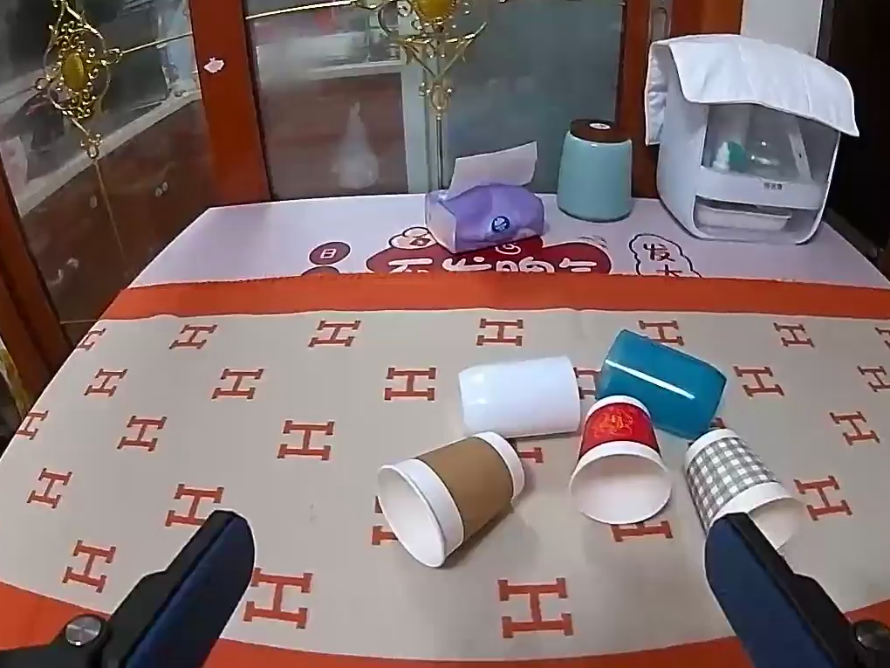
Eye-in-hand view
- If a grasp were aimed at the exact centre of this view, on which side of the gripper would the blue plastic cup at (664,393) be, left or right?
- right
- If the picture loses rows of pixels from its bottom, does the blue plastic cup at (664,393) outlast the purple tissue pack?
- no
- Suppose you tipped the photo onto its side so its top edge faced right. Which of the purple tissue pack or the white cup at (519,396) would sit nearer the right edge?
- the purple tissue pack
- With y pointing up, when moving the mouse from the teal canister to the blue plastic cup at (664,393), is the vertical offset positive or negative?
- negative
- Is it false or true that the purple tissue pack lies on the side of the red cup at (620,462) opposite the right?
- true
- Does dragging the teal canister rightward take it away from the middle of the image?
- yes
